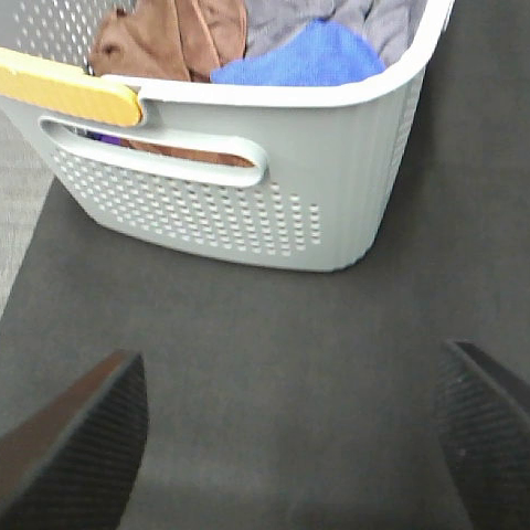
(1) how far forward must the claw go to be level with the grey perforated basket at (266, 211)
[centimetres] Leave out the unit.
Solution: 20.2
(2) What left-right shift would put the TCP in line with the grey perforated basket at (266, 211) (centimetres)? Leave out the unit. Positive means right.
Solution: -0.8
